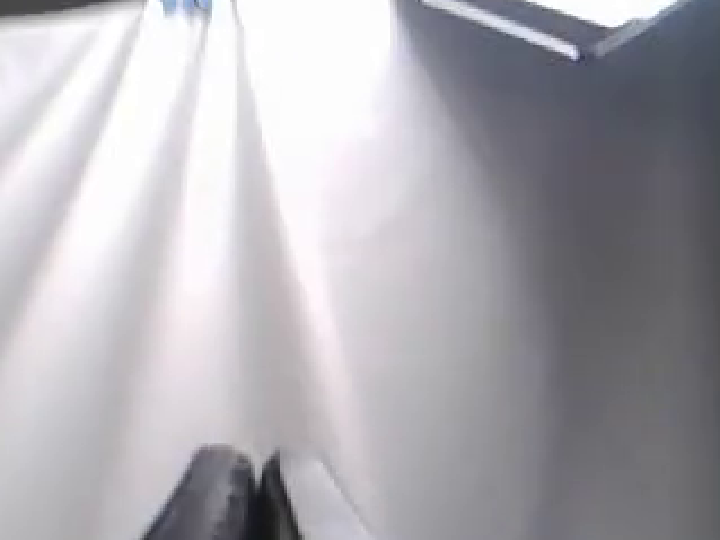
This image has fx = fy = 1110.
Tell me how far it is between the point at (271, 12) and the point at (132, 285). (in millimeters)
185 millimeters
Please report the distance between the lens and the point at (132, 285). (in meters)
0.504 meters
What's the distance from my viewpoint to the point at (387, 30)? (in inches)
23.9 inches
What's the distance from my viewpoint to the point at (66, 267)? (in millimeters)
501 millimeters
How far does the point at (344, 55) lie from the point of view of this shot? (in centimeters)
59.3 centimeters
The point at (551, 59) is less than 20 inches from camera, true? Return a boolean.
False
